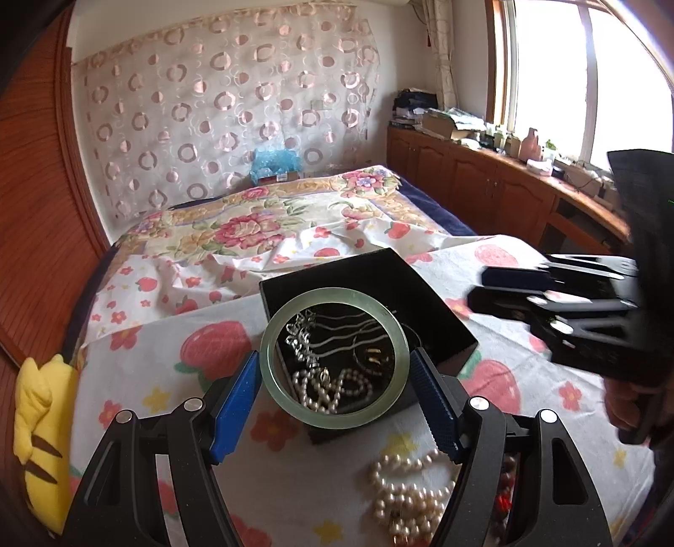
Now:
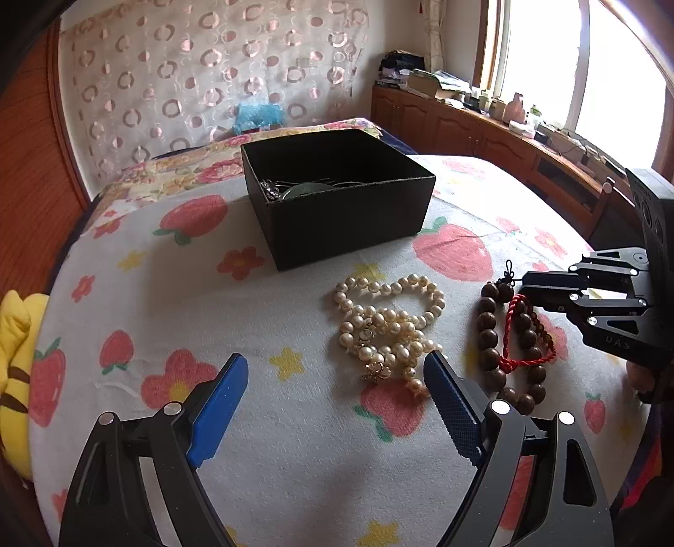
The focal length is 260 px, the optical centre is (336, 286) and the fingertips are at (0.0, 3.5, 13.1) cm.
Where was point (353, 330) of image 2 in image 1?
[384, 507]
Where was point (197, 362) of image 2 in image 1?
[248, 527]
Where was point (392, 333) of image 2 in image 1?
[418, 509]
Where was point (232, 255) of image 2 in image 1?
[264, 419]
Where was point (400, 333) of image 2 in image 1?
[426, 509]
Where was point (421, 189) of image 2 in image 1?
[463, 358]
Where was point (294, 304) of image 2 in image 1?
[331, 481]
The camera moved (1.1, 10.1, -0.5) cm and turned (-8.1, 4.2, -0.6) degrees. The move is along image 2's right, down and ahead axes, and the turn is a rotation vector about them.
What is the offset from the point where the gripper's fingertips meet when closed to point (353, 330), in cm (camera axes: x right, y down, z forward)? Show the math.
Same point in image 1: (384, 507)
Lens distortion: too large to triangulate
Depth by eye ≈ 14.9 cm
Right of the camera = (x − centre x) × depth / focal length = (353 − 336) × 14.9 / 260 = 1.0 cm
Down from the camera = (y − centre y) × depth / focal length = (330 − 286) × 14.9 / 260 = 2.5 cm
From the fingertips = (right, down, depth) − fingertips = (1.0, 2.5, 14.9) − (0.0, 3.5, 13.1) = (1.0, -1.0, 1.8) cm
Between the fingers? no
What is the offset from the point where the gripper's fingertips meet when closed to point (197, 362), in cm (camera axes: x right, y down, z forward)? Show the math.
Same point in image 1: (248, 527)
Lens distortion: too large to triangulate
Depth by eye ≈ 13.2 cm
Right of the camera ≈ -8.2 cm
Down from the camera ≈ 4.5 cm
From the fingertips = (right, down, depth) − fingertips = (-8.2, 4.5, 13.2) − (0.0, 3.5, 13.1) = (-8.2, 1.0, 0.1) cm
Between the fingers? no
